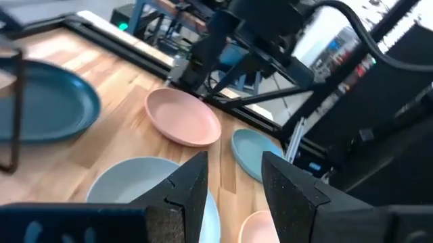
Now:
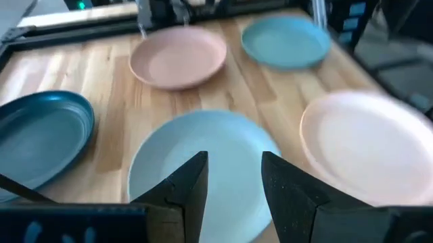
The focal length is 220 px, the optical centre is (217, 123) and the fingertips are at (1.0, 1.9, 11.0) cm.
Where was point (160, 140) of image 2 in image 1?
[136, 168]
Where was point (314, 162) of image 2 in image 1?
out of view
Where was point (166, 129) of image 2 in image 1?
[144, 162]
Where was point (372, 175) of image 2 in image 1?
out of view
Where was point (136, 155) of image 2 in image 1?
[110, 168]
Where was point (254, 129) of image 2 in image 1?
[211, 203]
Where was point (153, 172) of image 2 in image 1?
[115, 192]
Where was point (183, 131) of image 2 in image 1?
[157, 171]
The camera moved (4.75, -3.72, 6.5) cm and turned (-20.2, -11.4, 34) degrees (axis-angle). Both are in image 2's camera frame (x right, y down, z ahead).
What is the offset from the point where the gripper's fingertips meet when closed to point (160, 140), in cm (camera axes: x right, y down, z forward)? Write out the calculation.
Same point in image 1: (136, 168)
Lens distortion: small
Corrected for the turn = (136, 168) rotated by (20.2, 11.4, -34) degrees = (197, 116)
Shift in x = 197 - 160 = 37 px
Pixels from centre = 197 - 217 = -20 px
Depth = (focal length × move right - pixels from centre × move ahead) / shift = (220 × 4.75 - (-20) × 6.5) / 37 = (1045 - (-130)) / 37 = 1175 / 37 = 31.8 cm
Right of the camera = (x - centre x) × depth / focal length = (160 - 217) × 31.8 / 220 = -8.2 cm
Down from the camera = (y - centre y) × depth / focal length = (140 - 123) × 31.8 / 220 = 2.5 cm
Offset = (right, down, depth) - fingertips = (-8.2, 2.5, 31.8) - (1.0, 1.9, 11.0) = (-9.2, 0.6, 20.8) cm
Would closing now pinch that exact spot? no
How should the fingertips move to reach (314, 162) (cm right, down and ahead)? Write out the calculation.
Same point in image 1: out of view, so can't triangulate
Depth ≈ 28.6 cm
Right of the camera = (x - centre x) × depth / focal length = (314 - 217) × 28.6 / 220 = 12.6 cm
Down from the camera = (y - centre y) × depth / focal length = (162 - 123) × 28.6 / 220 = 5.1 cm
Offset = (right, down, depth) - fingertips = (12.6, 5.1, 28.6) - (1.0, 1.9, 11.0) = (11.6, 3.2, 17.6) cm
Would closing now pinch that exact spot? no
